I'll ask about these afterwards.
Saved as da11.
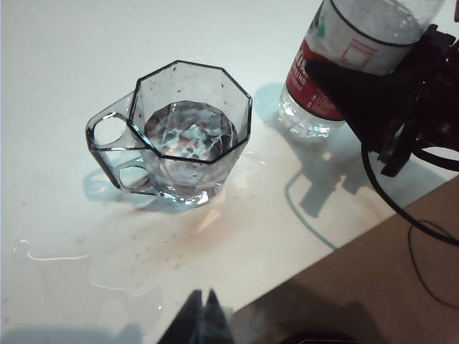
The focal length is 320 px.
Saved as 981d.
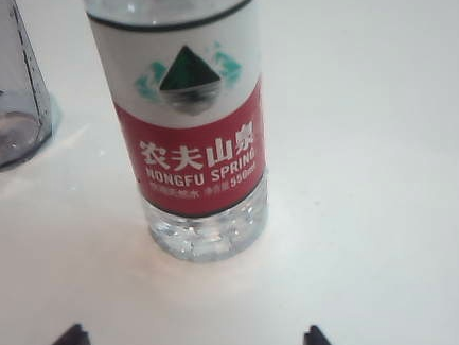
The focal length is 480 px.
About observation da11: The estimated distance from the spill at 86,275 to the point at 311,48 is 0.246 m.
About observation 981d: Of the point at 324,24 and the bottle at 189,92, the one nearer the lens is the bottle at 189,92.
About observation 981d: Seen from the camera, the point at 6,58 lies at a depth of 0.263 m.
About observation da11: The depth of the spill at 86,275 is 0.252 m.
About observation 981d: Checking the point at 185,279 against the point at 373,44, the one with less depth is the point at 185,279.
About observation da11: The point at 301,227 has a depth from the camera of 0.296 m.
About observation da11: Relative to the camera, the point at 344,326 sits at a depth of 0.264 m.
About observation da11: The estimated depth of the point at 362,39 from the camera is 0.220 m.
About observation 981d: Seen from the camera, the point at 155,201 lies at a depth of 0.214 m.
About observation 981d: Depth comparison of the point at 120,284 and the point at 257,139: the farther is the point at 120,284.
